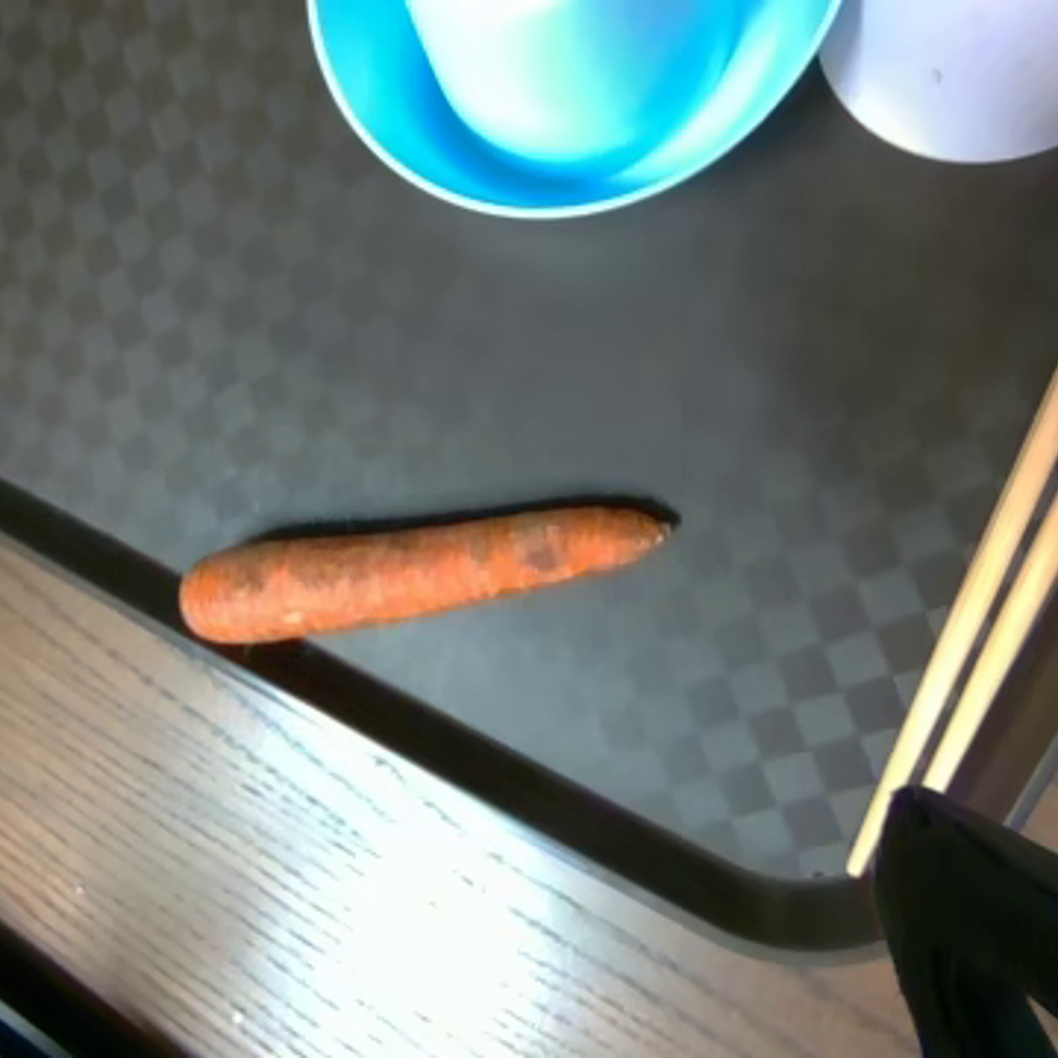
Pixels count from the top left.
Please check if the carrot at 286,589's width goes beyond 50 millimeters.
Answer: No.
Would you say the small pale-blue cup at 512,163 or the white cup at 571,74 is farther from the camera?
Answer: small pale-blue cup
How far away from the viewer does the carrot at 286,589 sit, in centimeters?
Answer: 25.8
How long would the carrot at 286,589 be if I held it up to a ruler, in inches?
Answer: 5.2
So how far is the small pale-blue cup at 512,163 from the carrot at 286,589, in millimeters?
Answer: 124
